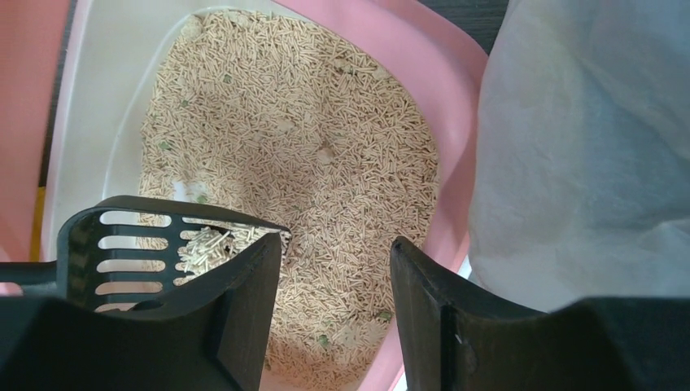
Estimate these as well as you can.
In a straight line, how far is the handle at (32,274) from the fingertips (centimeters)?
Answer:
15.0
Q: how far are the fingertips from the slotted scoop at (67,277) (centimeters)?
Answer:
13.5
